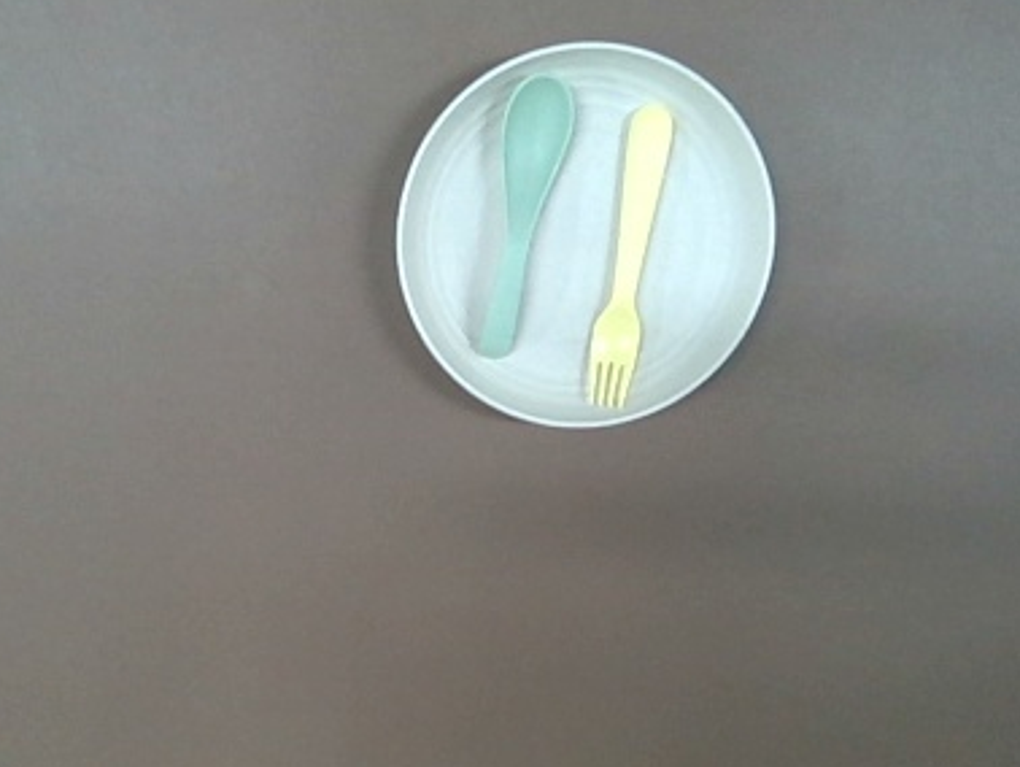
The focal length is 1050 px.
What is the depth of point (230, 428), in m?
0.592
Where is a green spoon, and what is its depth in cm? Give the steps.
Location: (541, 106)
Edge pixels: (480, 355), (549, 80)
Size in pixels = sqrt((549 - 480)^2 + (355 - 80)^2) = 284 px
Real size ≈ 14.8 cm
Depth = focal length * real size / size in pixels = 1050 * 14.8 / 284 = 54.7 cm
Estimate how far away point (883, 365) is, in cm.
58.9
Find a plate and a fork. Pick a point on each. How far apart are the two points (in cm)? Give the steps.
Plate: pixel (708, 255), depth ≈ 57.1 cm
Fork: pixel (613, 355), depth ≈ 57.5 cm
Offset in the image plane ≈ 7.4 cm
Depth offset = 57.5 - 57.1 = 0.4 cm
Total distance = sqrt(offset in the image plane^2 + depth offset^2) = sqrt(7.4^2 + 0.4^2) = 7.4 cm
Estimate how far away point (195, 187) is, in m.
0.563
